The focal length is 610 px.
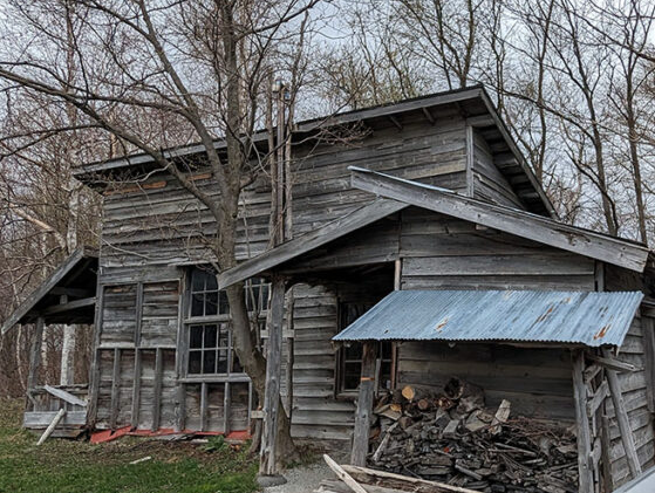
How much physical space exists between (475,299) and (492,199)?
15.6 feet

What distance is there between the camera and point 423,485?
6.30 m

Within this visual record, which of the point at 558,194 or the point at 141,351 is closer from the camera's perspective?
the point at 141,351

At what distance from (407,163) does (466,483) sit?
6.63 metres

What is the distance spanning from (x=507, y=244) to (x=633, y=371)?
211cm

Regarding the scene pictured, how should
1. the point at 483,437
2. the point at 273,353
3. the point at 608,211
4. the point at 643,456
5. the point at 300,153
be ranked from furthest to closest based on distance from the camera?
the point at 608,211, the point at 300,153, the point at 273,353, the point at 643,456, the point at 483,437

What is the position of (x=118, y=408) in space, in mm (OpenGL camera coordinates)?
(-4703, -3717, -14598)

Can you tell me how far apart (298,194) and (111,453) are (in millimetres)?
6391

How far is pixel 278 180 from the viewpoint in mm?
12104

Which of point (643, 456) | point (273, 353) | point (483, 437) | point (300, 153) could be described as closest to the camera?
point (483, 437)

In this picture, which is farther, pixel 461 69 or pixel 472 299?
pixel 461 69

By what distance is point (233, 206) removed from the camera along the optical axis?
1125 centimetres

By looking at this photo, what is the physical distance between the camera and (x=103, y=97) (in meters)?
9.81

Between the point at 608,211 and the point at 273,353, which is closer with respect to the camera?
the point at 273,353

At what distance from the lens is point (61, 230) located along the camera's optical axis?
21978mm

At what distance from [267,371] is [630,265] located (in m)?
5.65

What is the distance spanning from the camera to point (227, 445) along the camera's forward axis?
12.5 meters

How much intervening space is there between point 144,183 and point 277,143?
457 cm

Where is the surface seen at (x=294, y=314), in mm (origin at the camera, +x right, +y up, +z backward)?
(-614, -1364, -12341)

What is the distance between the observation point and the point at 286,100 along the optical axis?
1168cm

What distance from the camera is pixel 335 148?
486 inches

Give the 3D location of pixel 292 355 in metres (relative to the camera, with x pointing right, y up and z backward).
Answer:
(-0.65, -2.14, -12.05)

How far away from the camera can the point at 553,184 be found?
78.8 feet
